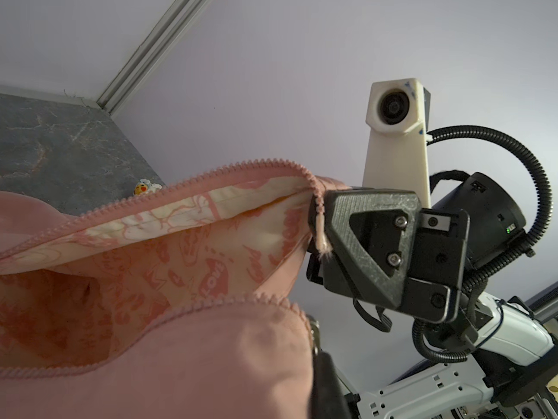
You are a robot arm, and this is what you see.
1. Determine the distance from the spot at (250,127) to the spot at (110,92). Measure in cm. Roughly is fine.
35 cm.
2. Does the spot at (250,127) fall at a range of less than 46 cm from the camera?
No.
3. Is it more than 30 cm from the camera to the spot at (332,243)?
No.
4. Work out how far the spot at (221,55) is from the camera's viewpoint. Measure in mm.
687 mm.
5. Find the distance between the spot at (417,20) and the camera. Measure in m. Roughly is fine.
0.59 m.
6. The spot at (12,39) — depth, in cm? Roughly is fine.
50 cm.
